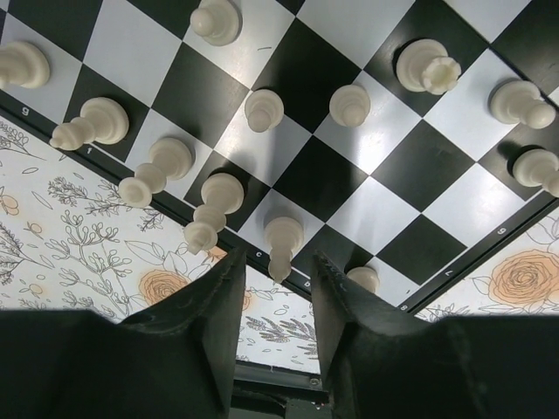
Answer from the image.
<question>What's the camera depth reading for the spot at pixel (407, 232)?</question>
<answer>16.3 cm</answer>
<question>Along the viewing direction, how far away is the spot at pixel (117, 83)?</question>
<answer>14.1 cm</answer>
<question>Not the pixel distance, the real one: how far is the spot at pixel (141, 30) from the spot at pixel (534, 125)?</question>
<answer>14.6 cm</answer>
